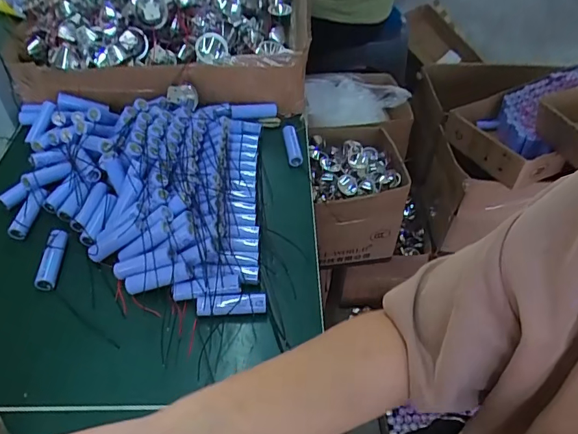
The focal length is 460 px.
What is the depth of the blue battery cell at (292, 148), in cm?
61.4
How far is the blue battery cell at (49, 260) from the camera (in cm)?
47.7
